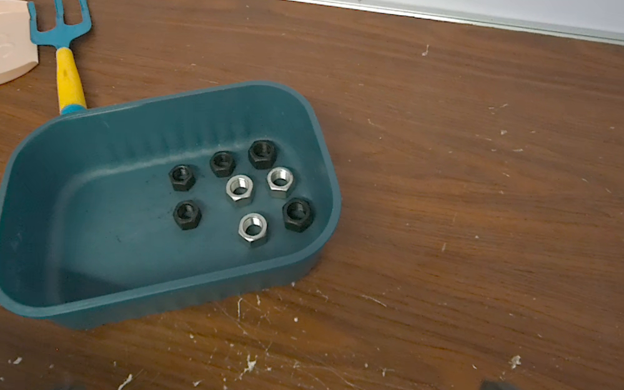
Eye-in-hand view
Compute the depth of the surface at column 423, row 14 in camera coordinates. Measure in centimeters. A rough figure will do. Spell it out.
Answer:
Fifty-five centimetres.
Depth check: is the surface at column 192, row 372 in front of the surface at column 553, row 248 from the camera's point of view? Reply YES or NO.
Answer:
YES.
If you stretched a string from the surface at column 192, row 372 straight to the surface at column 569, row 9, how long would it be (centimeters)? A rough figure will do. Spell it out.
Answer:
Fifty-five centimetres.
